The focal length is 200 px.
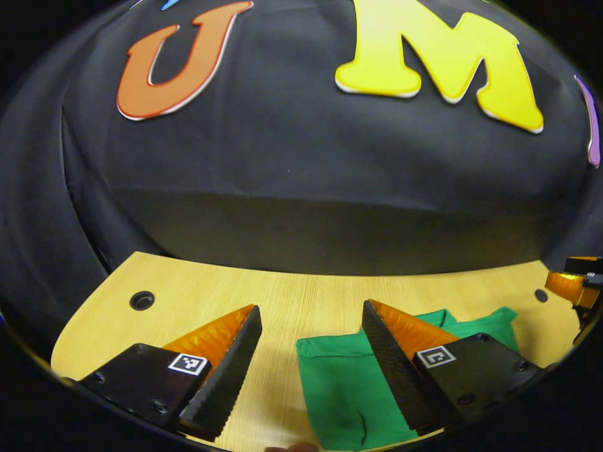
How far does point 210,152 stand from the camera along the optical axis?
0.200 meters

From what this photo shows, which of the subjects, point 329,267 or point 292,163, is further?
point 329,267

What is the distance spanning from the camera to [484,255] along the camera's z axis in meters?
0.234

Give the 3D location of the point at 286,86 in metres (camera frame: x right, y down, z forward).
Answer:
(-0.019, -0.153, 0.150)

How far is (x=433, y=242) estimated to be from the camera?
23.1 cm

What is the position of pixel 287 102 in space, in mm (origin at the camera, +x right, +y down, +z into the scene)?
(-17, -134, 160)

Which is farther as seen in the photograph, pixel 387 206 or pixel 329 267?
pixel 329 267

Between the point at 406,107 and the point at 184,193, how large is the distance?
0.285m

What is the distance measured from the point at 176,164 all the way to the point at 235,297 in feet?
0.787

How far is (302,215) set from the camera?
0.233m

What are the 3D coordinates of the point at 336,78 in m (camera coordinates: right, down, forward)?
(0.027, -0.159, 0.139)

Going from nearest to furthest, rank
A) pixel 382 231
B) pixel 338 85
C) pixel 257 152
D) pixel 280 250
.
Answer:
pixel 338 85 < pixel 257 152 < pixel 382 231 < pixel 280 250

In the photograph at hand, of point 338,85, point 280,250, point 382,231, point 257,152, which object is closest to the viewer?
point 338,85

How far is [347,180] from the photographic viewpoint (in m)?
0.194

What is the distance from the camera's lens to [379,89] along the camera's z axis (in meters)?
0.139

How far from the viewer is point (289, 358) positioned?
0.201m

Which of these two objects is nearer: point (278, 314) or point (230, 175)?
point (230, 175)

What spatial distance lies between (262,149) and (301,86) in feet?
0.273

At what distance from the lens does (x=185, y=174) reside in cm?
22.1

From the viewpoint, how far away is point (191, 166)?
0.700ft

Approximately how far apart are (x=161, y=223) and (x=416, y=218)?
1.258ft

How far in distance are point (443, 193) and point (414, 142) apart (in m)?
0.075

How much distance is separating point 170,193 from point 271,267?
20.2cm
